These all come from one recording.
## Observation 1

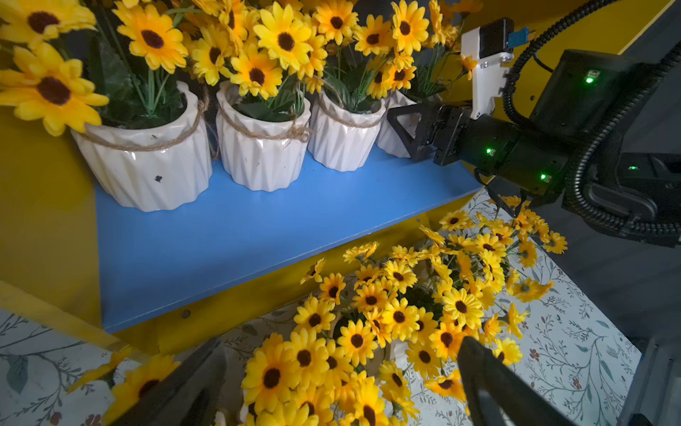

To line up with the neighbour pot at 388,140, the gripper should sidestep right.
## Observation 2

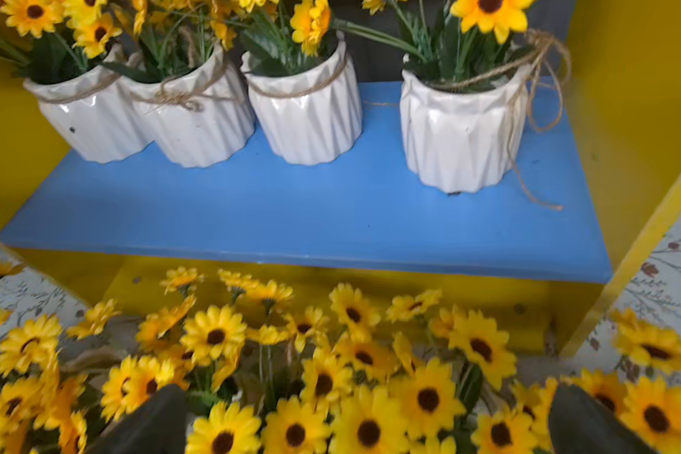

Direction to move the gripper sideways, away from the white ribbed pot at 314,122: right.
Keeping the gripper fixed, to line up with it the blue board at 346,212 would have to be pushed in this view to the right.
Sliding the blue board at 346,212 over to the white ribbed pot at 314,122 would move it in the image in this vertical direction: up.
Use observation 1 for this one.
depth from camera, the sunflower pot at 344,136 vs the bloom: farther
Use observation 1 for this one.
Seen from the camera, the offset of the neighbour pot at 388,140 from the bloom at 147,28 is 0.191 m right, 0.005 m down and 0.213 m forward.
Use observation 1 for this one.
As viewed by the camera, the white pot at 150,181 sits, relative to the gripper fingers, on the left.
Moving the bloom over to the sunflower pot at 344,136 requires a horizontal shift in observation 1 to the right.
